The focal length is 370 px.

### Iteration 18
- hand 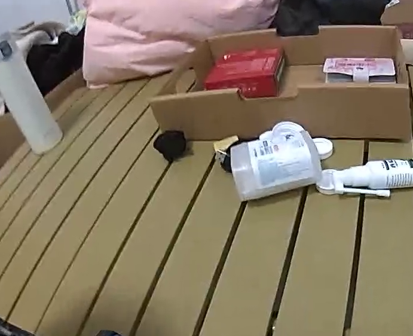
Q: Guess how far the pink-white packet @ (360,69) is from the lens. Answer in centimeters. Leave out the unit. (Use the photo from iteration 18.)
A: 47.5
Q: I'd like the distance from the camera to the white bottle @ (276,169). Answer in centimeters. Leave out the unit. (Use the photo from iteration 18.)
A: 32.6

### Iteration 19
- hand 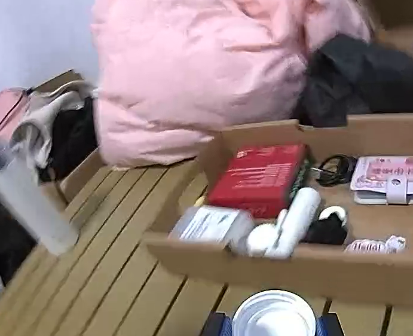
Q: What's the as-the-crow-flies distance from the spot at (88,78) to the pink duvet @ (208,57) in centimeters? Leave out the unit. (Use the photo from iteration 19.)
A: 103.9
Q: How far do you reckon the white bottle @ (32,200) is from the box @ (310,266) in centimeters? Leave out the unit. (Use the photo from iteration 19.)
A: 44.5
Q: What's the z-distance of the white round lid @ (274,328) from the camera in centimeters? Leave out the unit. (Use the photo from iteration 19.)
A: 11.3
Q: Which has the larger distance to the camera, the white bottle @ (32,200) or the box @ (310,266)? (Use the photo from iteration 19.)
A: white bottle
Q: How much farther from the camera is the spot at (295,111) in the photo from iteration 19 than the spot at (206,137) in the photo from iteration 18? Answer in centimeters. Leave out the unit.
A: 8.2
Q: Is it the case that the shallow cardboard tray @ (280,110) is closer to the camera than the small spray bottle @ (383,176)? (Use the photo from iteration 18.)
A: no
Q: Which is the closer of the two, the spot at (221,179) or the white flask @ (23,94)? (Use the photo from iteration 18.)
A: spot at (221,179)
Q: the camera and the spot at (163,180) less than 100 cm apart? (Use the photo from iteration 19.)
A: yes
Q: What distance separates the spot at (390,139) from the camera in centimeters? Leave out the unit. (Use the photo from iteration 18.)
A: 37.9
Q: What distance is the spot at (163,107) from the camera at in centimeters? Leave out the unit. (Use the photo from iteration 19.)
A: 55.7
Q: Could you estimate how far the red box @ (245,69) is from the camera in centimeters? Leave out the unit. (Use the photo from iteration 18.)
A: 52.2
